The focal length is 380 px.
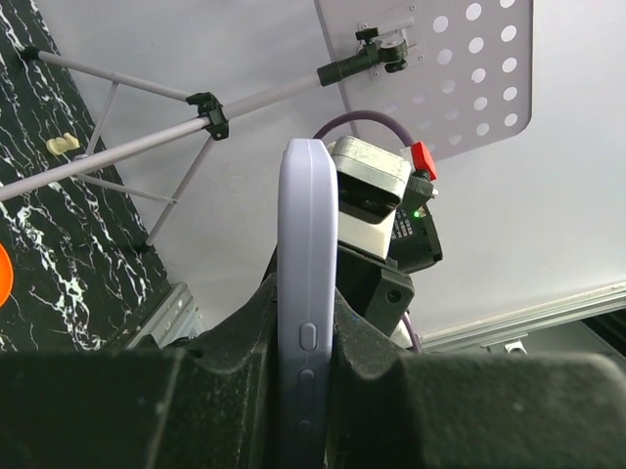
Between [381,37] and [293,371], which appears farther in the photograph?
[381,37]

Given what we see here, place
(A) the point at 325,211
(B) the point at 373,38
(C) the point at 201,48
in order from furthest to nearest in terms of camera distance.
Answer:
(C) the point at 201,48
(B) the point at 373,38
(A) the point at 325,211

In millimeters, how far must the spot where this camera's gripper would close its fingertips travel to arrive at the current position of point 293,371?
68

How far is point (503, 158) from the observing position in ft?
2.298

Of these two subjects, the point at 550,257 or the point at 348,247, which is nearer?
the point at 348,247

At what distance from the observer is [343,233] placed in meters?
0.223

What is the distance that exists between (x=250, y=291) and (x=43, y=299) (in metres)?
0.422

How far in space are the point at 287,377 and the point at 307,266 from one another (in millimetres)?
25

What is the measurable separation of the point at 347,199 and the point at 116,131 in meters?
0.666

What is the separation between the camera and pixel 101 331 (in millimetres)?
552

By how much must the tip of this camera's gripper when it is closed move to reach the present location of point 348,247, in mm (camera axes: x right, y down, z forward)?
(27, -12, 73)

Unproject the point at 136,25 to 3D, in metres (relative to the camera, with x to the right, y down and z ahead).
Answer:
(-0.294, -0.368, 0.657)

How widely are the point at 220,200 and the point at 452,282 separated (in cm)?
50.7

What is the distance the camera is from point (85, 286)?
1.801 feet

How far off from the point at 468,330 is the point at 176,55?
794 millimetres

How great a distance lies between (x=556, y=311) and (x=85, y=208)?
0.917 meters

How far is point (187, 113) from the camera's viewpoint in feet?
2.324

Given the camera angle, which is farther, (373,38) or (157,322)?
(157,322)

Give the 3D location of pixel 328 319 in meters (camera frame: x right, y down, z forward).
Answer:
(0.005, 0.017, 0.081)

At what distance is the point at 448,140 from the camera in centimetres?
60.5

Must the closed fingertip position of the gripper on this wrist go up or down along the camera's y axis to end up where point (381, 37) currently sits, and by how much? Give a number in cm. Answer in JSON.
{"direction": "up", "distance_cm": 27.4}

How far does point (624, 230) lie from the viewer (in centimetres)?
74.3

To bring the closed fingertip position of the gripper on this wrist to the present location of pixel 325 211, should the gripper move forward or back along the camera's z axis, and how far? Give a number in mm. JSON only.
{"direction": "back", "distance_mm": 72}

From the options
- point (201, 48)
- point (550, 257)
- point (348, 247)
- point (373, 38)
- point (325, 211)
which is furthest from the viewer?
point (550, 257)

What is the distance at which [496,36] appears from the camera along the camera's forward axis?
0.512m

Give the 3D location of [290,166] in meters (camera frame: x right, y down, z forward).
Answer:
(-0.003, -0.014, 0.078)

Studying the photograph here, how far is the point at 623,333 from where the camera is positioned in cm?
298.2
